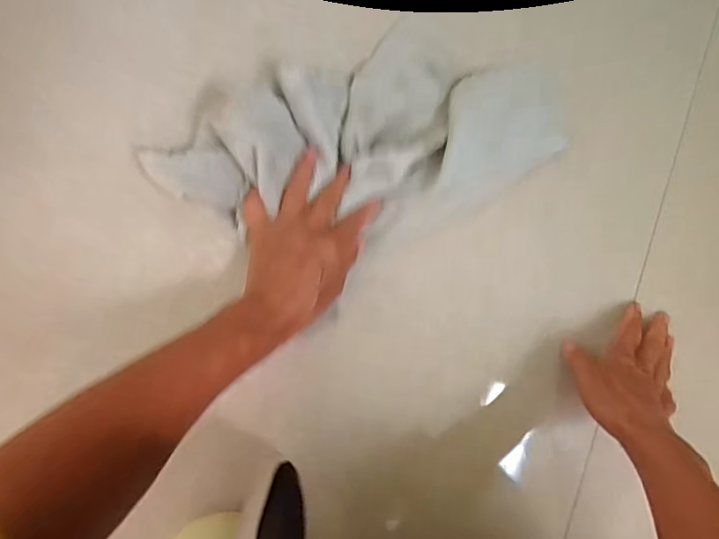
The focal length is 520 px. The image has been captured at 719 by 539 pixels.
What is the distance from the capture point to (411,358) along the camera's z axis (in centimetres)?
47.3

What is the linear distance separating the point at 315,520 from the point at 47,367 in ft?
0.881

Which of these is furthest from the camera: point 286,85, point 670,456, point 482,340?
point 482,340

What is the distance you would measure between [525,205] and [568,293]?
0.313 feet

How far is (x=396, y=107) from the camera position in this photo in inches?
18.78

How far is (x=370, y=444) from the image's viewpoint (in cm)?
46.5

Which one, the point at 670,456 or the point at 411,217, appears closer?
the point at 670,456

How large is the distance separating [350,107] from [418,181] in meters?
0.093

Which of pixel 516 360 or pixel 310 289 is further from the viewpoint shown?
pixel 516 360

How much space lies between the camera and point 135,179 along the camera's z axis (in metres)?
0.440

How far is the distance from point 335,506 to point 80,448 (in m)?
0.265

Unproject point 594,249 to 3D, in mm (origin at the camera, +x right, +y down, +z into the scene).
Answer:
(227, -19, 502)

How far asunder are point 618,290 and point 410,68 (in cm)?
29.4

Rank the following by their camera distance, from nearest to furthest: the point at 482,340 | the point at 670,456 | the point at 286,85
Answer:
the point at 670,456 → the point at 286,85 → the point at 482,340

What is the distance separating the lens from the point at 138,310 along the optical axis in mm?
453

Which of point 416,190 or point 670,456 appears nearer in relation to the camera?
point 670,456

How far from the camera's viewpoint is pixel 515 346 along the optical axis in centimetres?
49.4

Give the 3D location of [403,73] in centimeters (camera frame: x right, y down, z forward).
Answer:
(4.1, -18.6, 49.1)

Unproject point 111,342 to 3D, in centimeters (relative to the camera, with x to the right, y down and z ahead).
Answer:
(-21.6, 6.3, 45.1)

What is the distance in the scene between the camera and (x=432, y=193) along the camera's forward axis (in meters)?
0.466

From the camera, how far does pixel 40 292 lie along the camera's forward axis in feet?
1.473

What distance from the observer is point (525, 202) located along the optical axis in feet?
1.613

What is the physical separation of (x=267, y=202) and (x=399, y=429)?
0.233 meters
